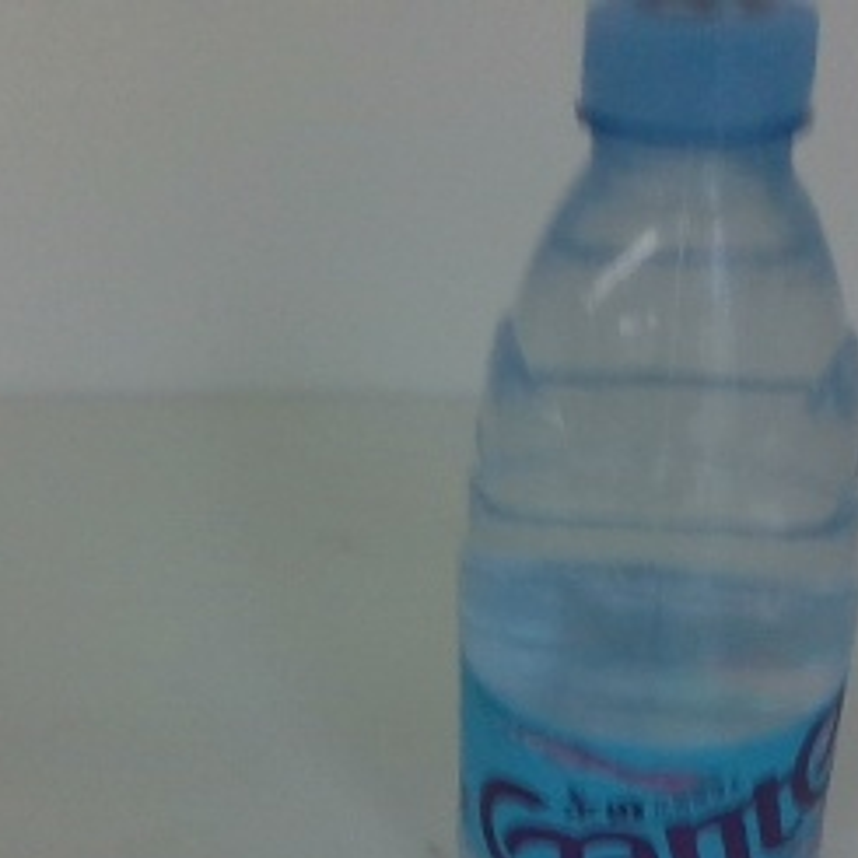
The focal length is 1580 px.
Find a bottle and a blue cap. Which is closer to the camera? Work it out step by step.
Bottle: pixel (663, 537), depth ≈ 22.7 cm
Blue cap: pixel (702, 64), depth ≈ 19.4 cm
Comparison: 19.4 < 22.7
Closer to the camera: blue cap
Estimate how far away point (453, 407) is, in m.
0.503
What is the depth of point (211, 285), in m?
0.495
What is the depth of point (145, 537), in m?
0.434
